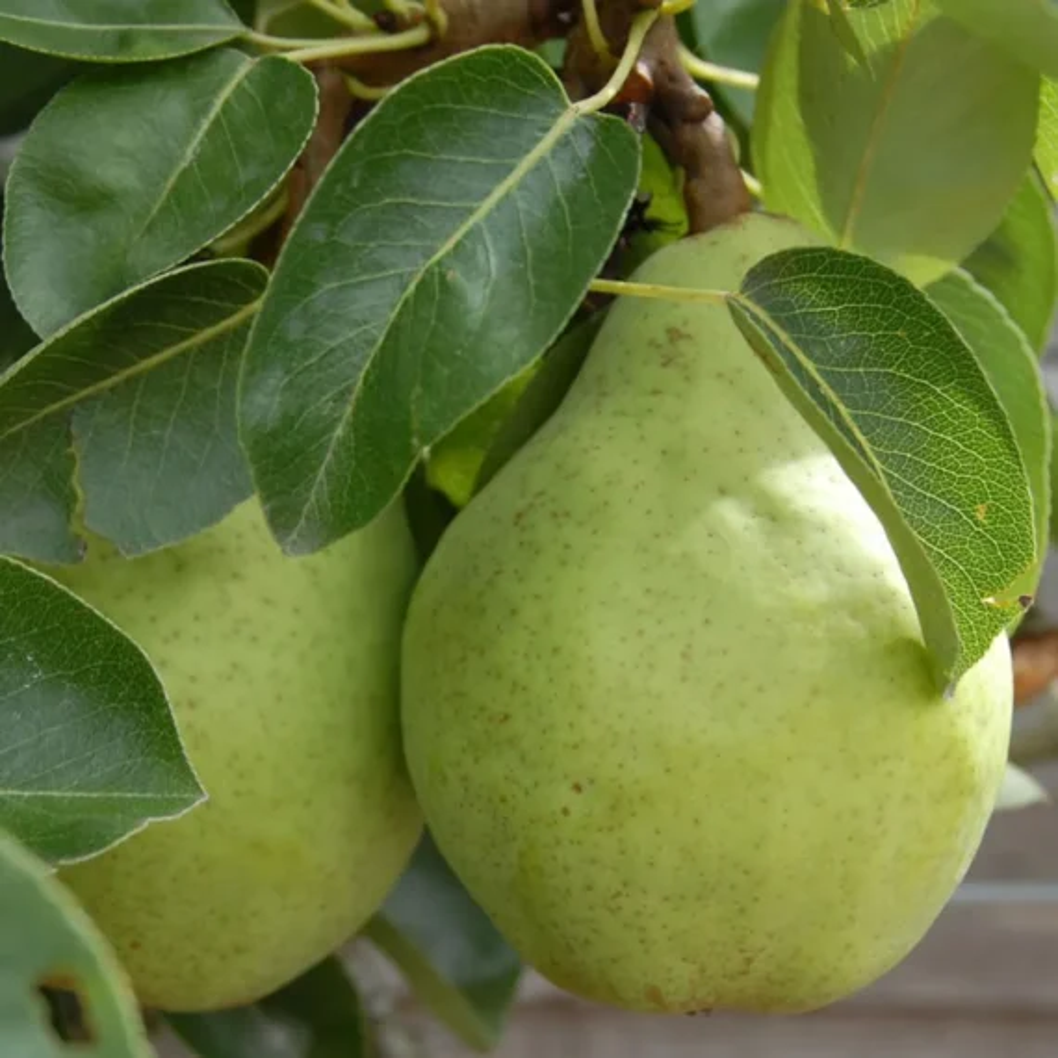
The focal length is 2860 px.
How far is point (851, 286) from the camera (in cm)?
35.8
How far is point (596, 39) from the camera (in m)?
0.390
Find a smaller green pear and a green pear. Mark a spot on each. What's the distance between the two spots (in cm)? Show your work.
Smaller green pear: at (260, 756), depth ~ 37.8 cm
Green pear: at (693, 683), depth ~ 34.8 cm
Offset in the image plane ~ 5.7 cm
Depth offset = 37.8 - 34.8 = 3.0 cm
Total distance = sqrt(offset in the image plane**2 + depth offset**2) = sqrt(5.7**2 + 3.0**2) = 6.4 cm
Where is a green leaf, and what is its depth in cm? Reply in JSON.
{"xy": [425, 281], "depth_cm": 34.3}
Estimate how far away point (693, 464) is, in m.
0.371
